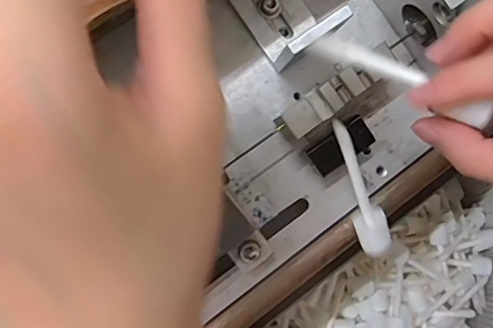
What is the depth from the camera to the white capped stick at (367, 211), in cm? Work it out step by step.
Edges: (336, 119), (382, 255)
Physical span across the view: about 8.0 cm
Span in the image = sqrt((382 - 336)^2 + (255 - 119)^2) = 144 px
Focal length: about 510 px
Depth = focal length * physical span / span in the image = 510 * 8.0 / 144 = 28.3 cm
